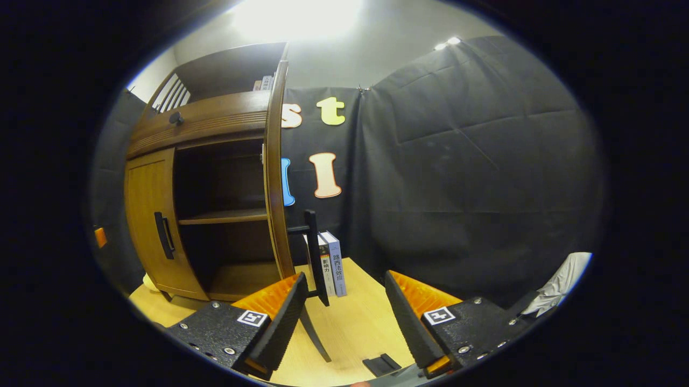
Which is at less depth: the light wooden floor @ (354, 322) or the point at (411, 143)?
the light wooden floor @ (354, 322)
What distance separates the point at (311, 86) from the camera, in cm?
approx. 113.7 cm
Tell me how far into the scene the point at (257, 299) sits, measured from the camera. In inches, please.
approx. 3.5 in
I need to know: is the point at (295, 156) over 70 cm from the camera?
yep
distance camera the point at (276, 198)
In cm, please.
approx. 12.9 cm
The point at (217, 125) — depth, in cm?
approx. 30.9 cm
